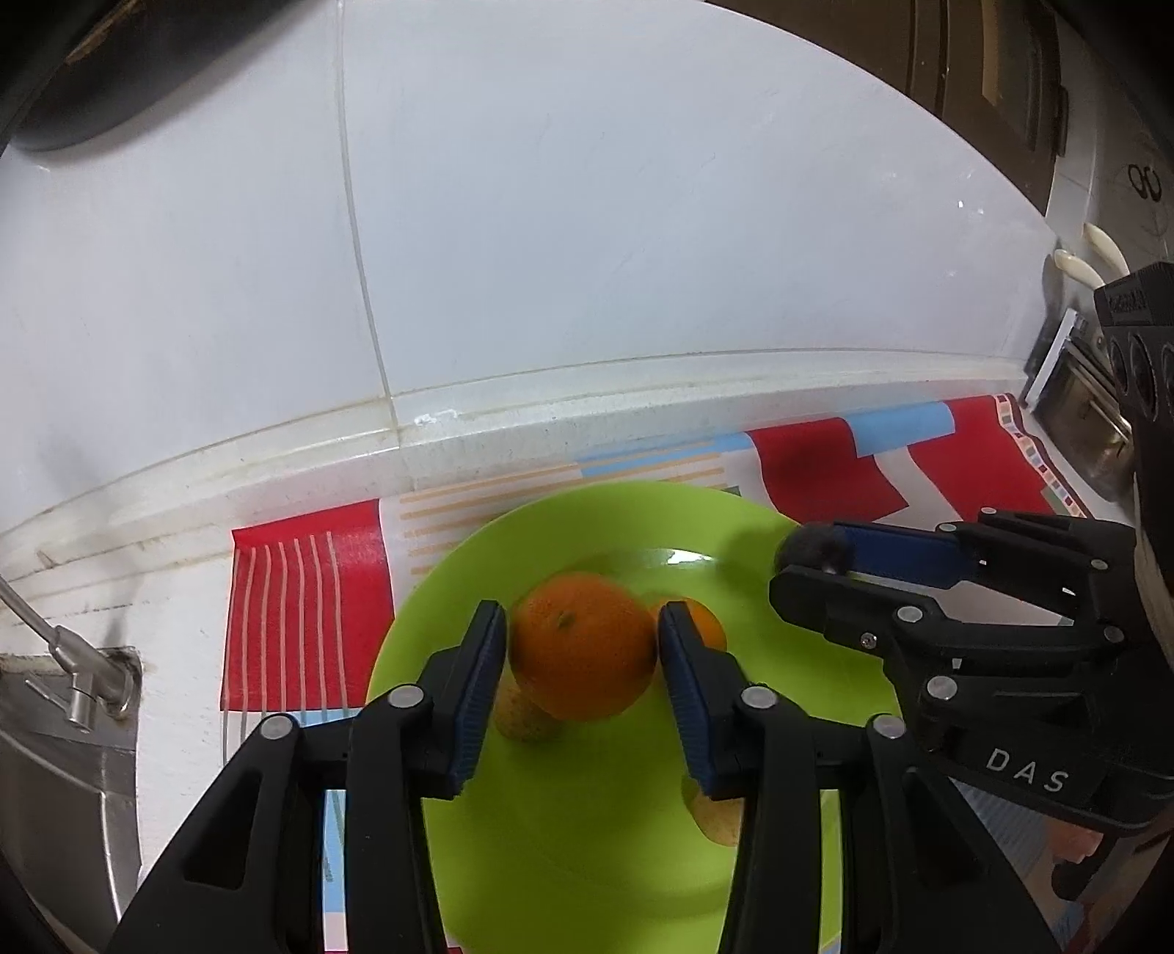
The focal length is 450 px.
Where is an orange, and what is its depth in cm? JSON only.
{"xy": [580, 637], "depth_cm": 9.9}
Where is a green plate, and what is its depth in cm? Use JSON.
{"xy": [572, 846], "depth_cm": 11.7}
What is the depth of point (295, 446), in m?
0.18
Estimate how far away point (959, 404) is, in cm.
30.5
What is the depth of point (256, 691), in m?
0.14
